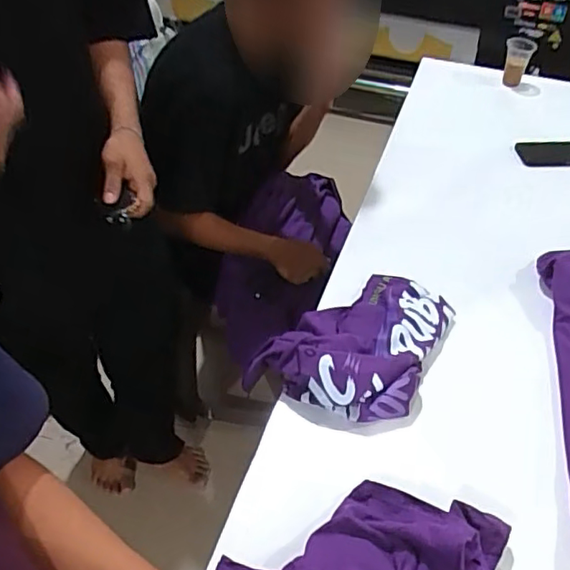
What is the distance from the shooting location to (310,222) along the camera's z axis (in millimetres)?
1363

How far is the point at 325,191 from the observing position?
1.49 m

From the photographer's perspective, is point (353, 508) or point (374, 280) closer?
point (353, 508)

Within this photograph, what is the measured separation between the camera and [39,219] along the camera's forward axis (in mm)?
1348

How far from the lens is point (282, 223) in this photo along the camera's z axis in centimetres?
140.1

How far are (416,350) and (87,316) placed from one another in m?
1.01

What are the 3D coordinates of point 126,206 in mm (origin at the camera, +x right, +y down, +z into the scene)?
(-226, -109, 883)

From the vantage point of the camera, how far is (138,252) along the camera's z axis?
54.66 inches

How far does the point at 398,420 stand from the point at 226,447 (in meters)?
0.94

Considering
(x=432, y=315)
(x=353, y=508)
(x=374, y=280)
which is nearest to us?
(x=353, y=508)

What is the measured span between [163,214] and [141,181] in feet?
1.08

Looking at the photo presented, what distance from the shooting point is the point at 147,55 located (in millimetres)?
2269

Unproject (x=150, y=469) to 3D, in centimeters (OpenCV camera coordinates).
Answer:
(-35.9, 50.4, 154.5)

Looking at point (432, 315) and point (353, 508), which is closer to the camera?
point (353, 508)

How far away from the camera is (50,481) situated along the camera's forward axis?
43.1 centimetres

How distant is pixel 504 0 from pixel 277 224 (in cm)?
123.8

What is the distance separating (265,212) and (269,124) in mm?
231

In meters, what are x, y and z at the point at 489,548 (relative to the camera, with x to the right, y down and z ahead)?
(0.215, 0.279, 0.554)

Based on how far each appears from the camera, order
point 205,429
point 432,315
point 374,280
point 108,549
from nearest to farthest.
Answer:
point 108,549 < point 432,315 < point 374,280 < point 205,429

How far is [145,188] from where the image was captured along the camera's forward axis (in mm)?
897

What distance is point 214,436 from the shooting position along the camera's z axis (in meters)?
1.56

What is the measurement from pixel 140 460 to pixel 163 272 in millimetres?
527
